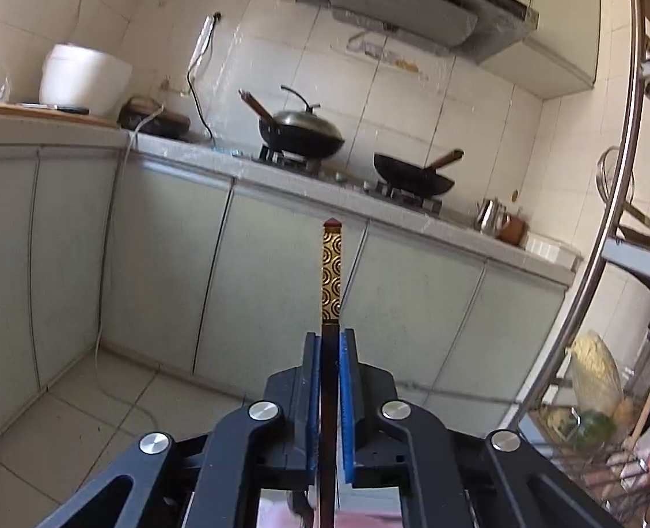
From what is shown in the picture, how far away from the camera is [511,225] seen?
124.7 cm

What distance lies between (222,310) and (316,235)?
36.4 cm

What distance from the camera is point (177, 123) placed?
111.1 cm

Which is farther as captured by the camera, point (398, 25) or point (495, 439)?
point (398, 25)

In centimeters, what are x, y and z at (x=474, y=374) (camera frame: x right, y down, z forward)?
(51.6, 38.7, 111.2)

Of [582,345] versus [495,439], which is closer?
[495,439]

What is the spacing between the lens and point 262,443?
0.07m

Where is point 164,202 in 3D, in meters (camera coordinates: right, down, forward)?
(-0.463, -0.173, 0.939)

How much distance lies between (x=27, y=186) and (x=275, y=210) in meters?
0.65

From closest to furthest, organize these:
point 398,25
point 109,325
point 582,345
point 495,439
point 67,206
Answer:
point 495,439, point 582,345, point 67,206, point 109,325, point 398,25

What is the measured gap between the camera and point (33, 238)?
0.60 metres

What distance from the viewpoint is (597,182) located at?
1.816 feet

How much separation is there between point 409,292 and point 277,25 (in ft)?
4.09

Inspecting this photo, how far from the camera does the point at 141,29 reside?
1.25 meters

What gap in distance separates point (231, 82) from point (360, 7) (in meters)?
0.64

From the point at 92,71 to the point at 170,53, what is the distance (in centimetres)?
62.4

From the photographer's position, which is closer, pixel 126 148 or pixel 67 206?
pixel 67 206

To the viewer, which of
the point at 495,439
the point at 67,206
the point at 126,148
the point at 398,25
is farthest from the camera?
the point at 398,25

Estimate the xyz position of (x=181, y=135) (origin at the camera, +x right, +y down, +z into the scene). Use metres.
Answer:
(-0.536, -0.473, 1.177)

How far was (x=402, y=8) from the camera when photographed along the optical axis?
109.5 centimetres

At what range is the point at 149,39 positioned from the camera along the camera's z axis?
126.3cm

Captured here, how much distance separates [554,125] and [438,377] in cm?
121.0

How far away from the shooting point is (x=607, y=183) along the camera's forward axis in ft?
1.79
